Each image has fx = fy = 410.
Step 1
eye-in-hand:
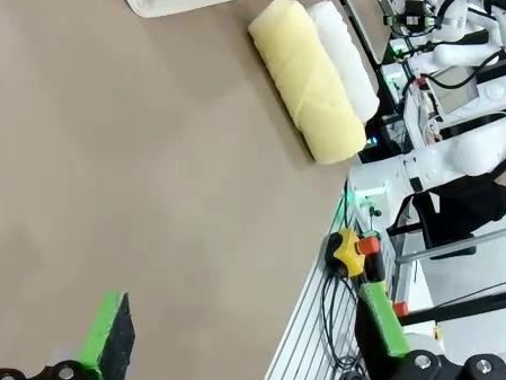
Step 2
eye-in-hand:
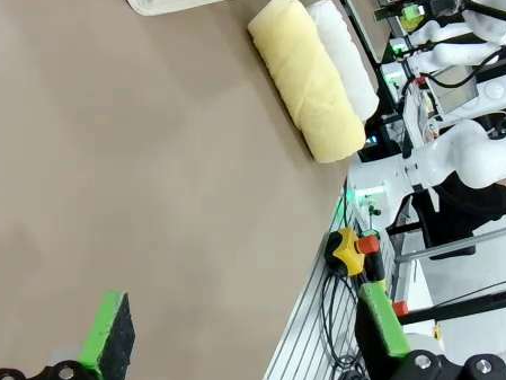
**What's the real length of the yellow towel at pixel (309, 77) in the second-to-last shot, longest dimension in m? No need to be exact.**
Looks like 0.22 metres.

